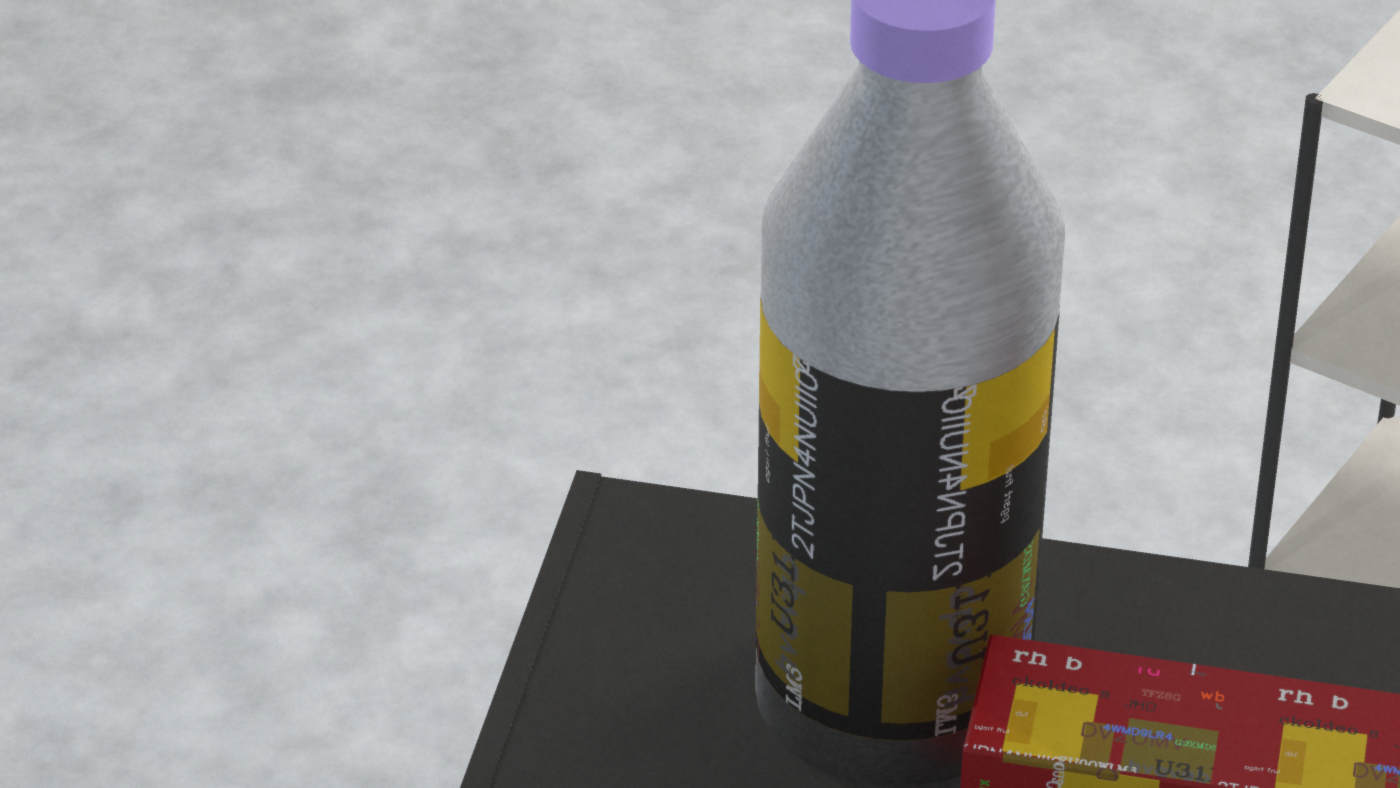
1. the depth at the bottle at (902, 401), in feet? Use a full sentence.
The camera sees the bottle at (902, 401) at a depth of 2.7 feet.
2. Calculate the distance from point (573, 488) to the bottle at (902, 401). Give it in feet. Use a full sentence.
The estimated distance from the bottle at (902, 401) to point (573, 488) is 0.6 feet.
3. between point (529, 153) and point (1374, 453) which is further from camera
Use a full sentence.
Of point (529, 153) and point (1374, 453), the camera is farther from point (529, 153).
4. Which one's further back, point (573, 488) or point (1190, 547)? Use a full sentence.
Seen from the camera, of point (573, 488) and point (1190, 547) the further one is point (1190, 547).
